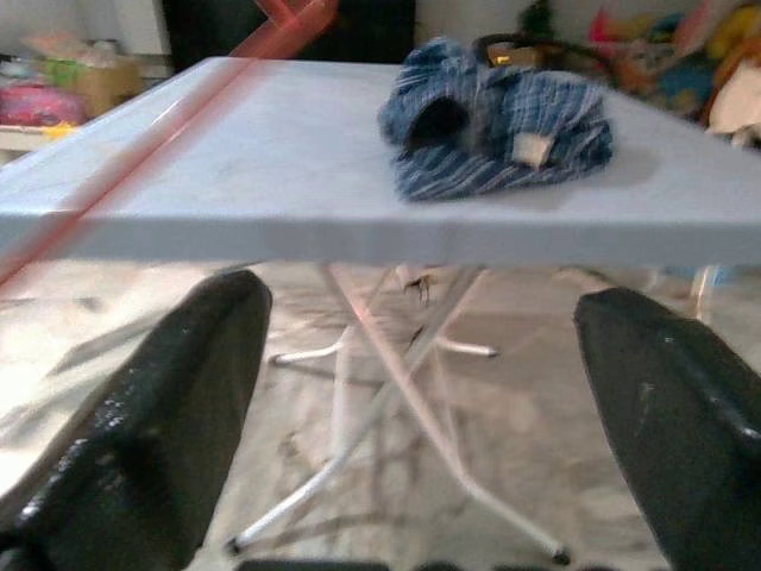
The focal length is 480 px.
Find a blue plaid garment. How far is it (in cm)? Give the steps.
Location: (456, 113)
Edge pixels: (382, 128), (600, 94)
Size in pixels = √((600 - 382)² + (128 - 94)²) = 221 px
Physical size ≈ 17.7 cm
Depth = focal length × physical size / size in pixels = 480 × 17.7 / 221 = 38.4 cm
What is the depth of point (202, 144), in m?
0.453
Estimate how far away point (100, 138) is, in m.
0.456
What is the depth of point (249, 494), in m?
0.949
